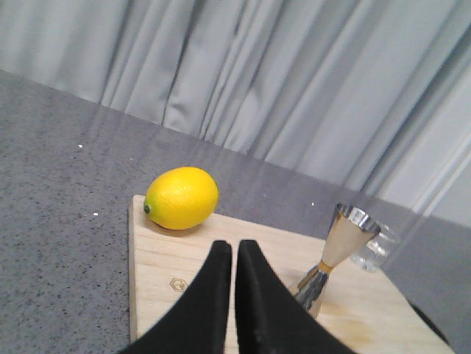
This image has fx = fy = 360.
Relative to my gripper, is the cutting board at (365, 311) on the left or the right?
Right.
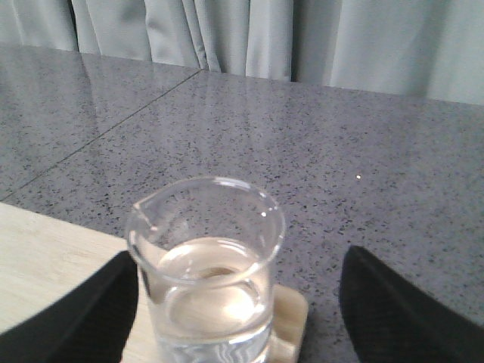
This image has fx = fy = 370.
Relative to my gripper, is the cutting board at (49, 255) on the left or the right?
Left.
